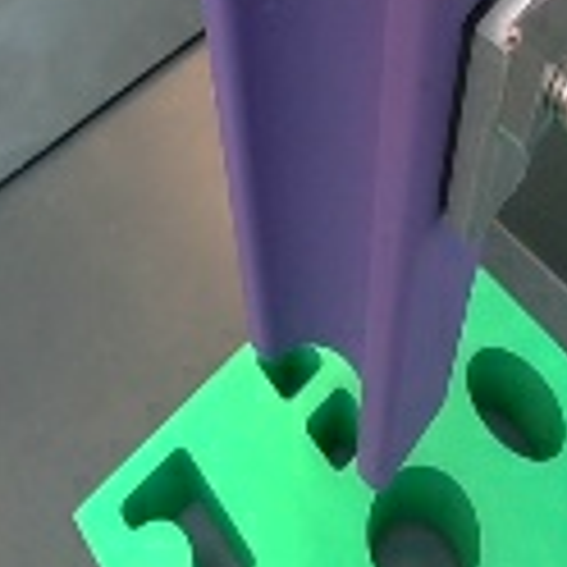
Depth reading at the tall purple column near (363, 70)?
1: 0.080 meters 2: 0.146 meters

2

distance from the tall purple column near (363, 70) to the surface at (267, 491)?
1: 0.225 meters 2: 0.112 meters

1

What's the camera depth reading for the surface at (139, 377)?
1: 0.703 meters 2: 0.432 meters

2

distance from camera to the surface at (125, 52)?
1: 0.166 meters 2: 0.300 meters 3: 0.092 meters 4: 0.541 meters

4

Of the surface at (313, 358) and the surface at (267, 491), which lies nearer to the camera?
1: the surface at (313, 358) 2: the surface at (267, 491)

2

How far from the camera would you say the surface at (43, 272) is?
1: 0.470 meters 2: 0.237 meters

1

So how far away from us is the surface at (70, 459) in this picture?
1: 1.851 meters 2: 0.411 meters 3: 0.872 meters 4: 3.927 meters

2

